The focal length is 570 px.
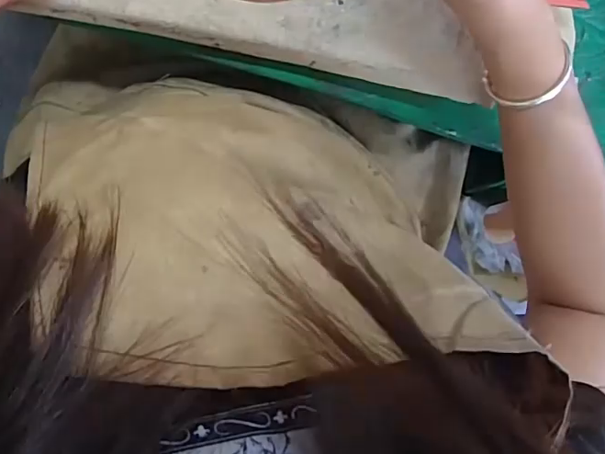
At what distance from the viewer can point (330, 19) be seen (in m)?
0.296

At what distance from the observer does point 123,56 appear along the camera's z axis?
1.332ft

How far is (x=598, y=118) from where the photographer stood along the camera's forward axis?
39.8cm

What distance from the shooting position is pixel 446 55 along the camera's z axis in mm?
322

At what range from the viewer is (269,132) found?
0.258 m

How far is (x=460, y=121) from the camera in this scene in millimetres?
368
